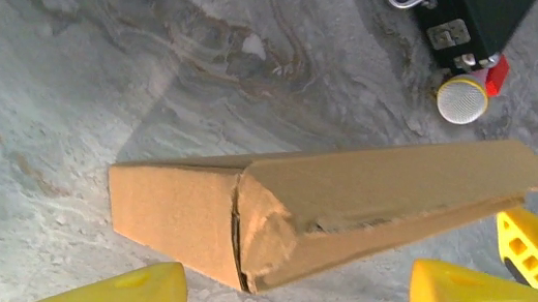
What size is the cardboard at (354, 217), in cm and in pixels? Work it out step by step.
Physical size ~ 21.9 cm
Endpoints: (117, 231), (504, 209)
Apparent size = sqrt((504 - 117)**2 + (231 - 209)**2) = 388 px
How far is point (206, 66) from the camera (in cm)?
28.2
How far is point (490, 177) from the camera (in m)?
0.199
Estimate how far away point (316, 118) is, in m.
0.343
